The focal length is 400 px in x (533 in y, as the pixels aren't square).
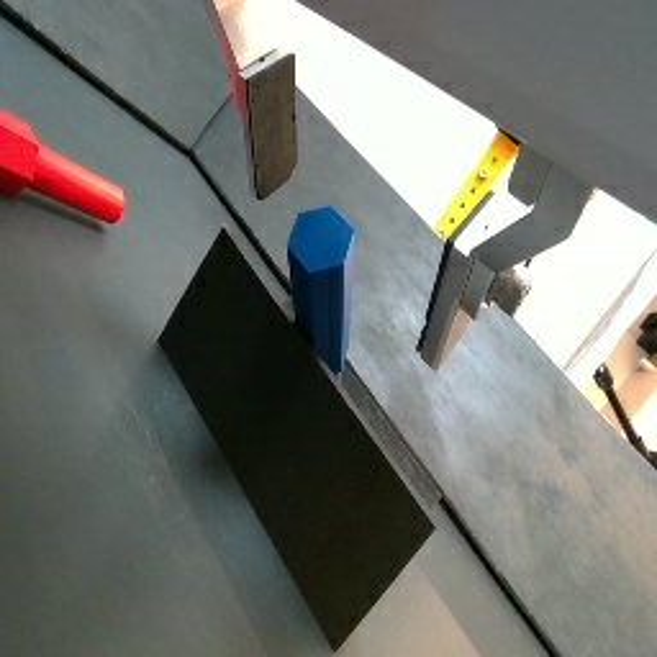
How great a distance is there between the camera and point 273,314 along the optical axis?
0.155 m

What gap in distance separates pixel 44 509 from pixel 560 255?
592mm

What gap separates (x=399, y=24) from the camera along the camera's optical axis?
0.242 ft

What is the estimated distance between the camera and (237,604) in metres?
0.118

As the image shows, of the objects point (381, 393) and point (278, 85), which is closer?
point (278, 85)

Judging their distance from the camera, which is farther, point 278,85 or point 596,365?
point 596,365

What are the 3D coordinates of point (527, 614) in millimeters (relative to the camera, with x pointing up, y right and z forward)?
(-168, 164, 315)

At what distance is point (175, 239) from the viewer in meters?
0.272

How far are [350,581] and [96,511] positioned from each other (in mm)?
81

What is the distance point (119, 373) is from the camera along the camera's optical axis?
0.144m

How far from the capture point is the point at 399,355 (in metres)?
0.403

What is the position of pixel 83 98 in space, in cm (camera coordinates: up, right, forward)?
(14.1, -19.2, 32.2)

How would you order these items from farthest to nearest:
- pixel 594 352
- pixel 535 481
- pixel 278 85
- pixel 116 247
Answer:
pixel 594 352, pixel 535 481, pixel 116 247, pixel 278 85

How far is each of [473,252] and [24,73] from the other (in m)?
0.303

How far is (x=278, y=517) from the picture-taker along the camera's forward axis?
0.148 metres

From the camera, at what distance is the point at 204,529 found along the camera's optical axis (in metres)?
0.127

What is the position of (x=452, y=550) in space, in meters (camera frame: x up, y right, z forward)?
(-0.122, 0.098, 0.297)

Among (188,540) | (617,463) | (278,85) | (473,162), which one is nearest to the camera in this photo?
(188,540)

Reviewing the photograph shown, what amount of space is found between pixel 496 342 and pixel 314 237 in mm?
358

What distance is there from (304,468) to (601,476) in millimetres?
366

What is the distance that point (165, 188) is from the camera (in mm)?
335

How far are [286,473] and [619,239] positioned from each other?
0.530 meters

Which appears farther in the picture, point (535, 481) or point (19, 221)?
point (535, 481)
